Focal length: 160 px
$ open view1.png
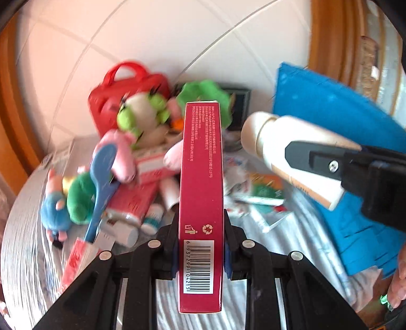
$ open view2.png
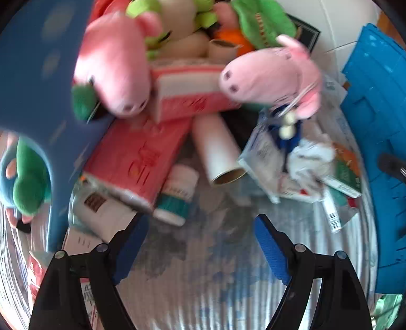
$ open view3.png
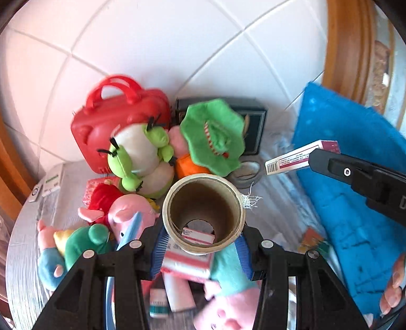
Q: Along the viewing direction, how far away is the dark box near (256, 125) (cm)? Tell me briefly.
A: The depth of the dark box near (256, 125) is 49.1 cm.
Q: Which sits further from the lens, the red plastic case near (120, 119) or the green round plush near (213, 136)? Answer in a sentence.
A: Between the red plastic case near (120, 119) and the green round plush near (213, 136), the one that lies farther from the camera is the green round plush.
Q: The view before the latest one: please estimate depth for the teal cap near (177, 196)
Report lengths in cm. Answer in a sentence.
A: Measured from the camera, the teal cap near (177, 196) is 16.0 cm away.
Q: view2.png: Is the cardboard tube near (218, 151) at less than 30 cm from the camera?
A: yes
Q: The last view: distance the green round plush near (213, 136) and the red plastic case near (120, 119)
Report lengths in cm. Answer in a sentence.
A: As the crow flies, the green round plush near (213, 136) to the red plastic case near (120, 119) is 24.0 cm.
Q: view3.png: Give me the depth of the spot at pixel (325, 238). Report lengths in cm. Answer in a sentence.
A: Looking through the camera, the spot at pixel (325, 238) is about 28.3 cm away.
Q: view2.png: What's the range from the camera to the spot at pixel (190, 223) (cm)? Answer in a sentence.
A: The spot at pixel (190, 223) appears at a camera distance of 17.4 cm.
